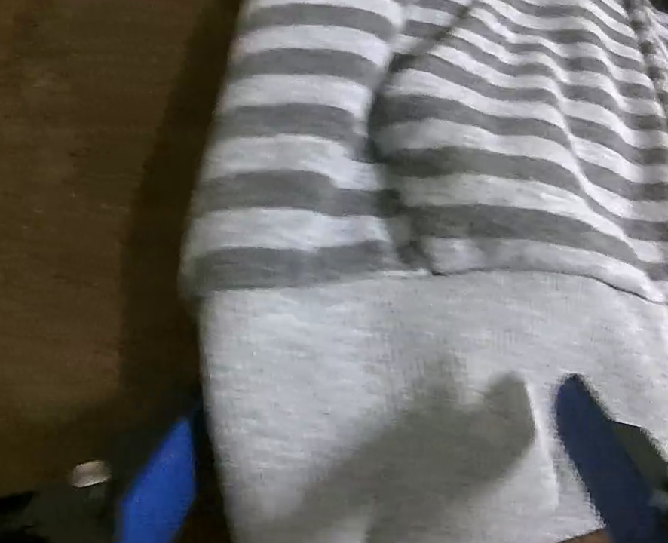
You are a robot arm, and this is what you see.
[INFO] Euclidean distance the point at <298, 129> to the point at <402, 397> (millimetres): 72
[INFO] range the point at <50, 228> to the point at <116, 43> (millimetres): 60
[INFO] the point at <298, 129> camera range (millimetres): 114
[INFO] the point at <50, 228> depth value (millimetres): 106
[INFO] dist the point at <95, 72> to the point at <0, 166> (millimetres): 39
[INFO] the point at <60, 229> depth value (millimetres): 107
[INFO] distance camera to the point at <402, 397> (millimetres): 110
[INFO] camera range to the point at <116, 43> (millimetres): 119
